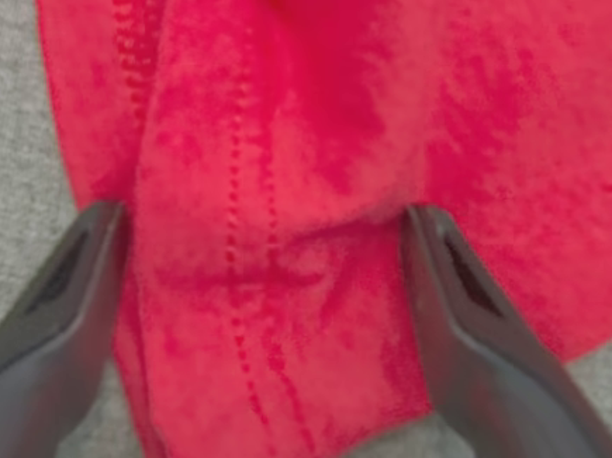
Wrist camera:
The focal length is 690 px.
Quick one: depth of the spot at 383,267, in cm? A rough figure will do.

10cm

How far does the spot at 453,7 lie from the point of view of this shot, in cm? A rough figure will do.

10cm

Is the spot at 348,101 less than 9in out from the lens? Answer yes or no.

Yes

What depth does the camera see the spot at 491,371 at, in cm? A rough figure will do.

7cm

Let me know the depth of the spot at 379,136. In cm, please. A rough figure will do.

9cm

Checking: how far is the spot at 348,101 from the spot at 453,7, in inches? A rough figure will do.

1in

